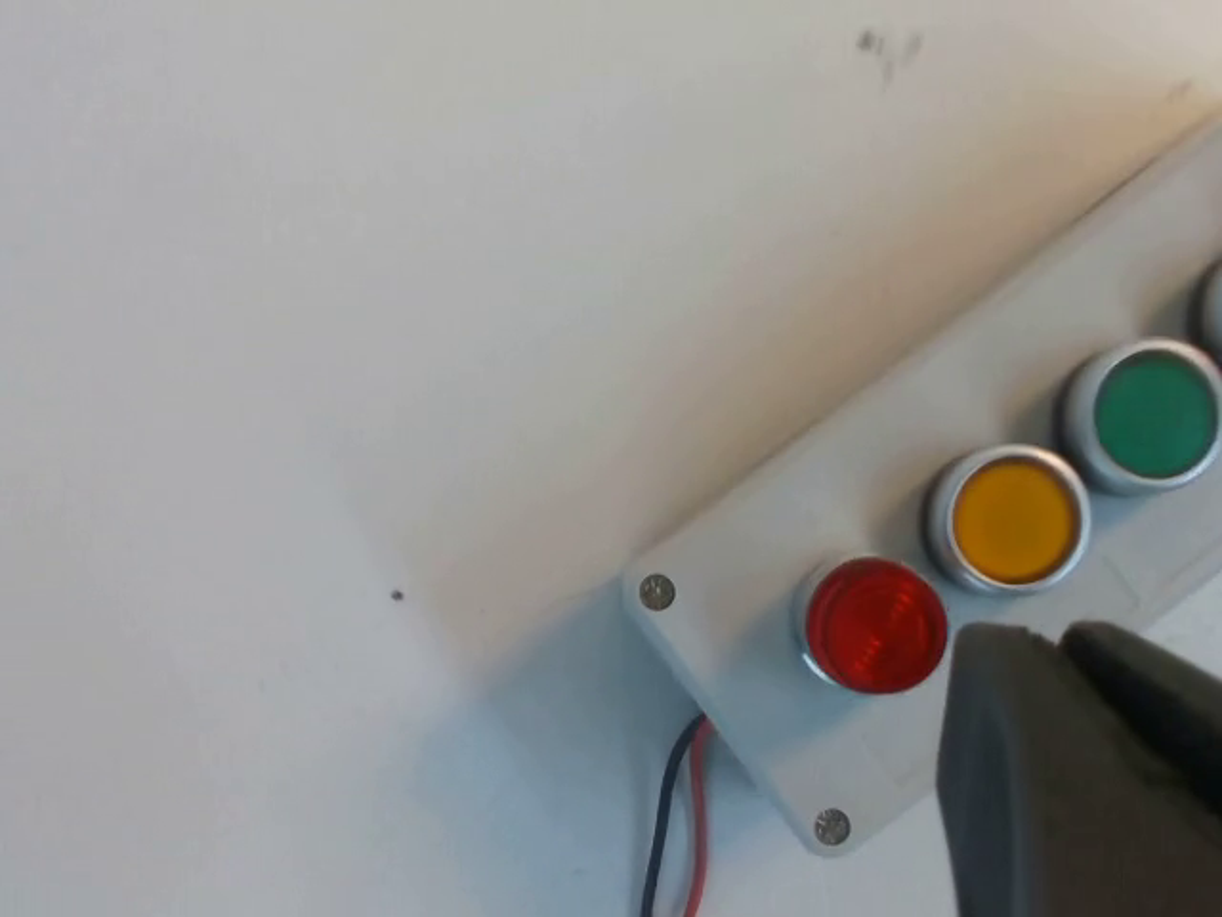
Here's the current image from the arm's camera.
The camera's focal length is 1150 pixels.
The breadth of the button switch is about 1.1 inches.
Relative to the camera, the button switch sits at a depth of 8.5 inches.
